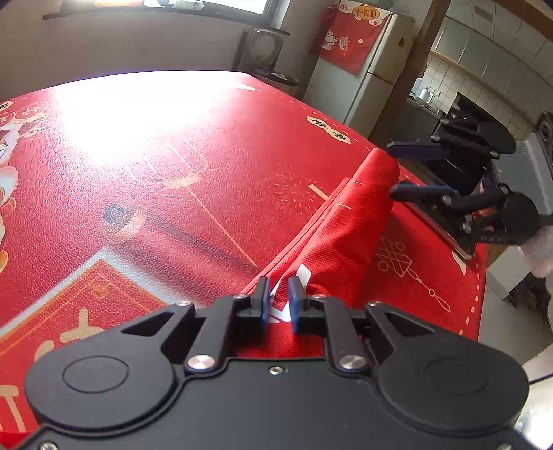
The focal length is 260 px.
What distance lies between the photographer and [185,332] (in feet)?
0.26

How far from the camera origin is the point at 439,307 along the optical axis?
0.21 metres

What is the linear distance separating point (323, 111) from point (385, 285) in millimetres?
1828

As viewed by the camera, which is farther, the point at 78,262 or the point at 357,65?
the point at 357,65

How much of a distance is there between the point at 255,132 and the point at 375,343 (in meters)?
0.34

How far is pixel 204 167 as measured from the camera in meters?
0.26

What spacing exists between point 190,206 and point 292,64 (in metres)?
1.93

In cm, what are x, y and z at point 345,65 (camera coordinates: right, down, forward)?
(48.2, -112.5, 152.3)

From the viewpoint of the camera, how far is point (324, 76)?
1668mm

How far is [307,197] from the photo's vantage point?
0.28m

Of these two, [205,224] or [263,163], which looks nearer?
[205,224]

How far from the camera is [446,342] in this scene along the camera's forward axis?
59 millimetres

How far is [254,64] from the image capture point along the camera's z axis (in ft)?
4.85

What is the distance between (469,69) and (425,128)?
46.13 inches

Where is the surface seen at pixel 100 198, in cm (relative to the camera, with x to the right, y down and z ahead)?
(-14.9, -2.3, 18.2)

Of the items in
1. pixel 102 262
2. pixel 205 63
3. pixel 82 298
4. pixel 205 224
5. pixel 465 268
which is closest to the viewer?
pixel 82 298

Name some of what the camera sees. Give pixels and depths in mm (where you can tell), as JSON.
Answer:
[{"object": "white tag", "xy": [303, 273]}, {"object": "fridge", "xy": [367, 79], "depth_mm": 1475}, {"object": "red shopping bag", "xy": [346, 228]}, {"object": "red printed tablecloth", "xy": [172, 155], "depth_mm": 256}]

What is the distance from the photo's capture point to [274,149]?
33.4 cm
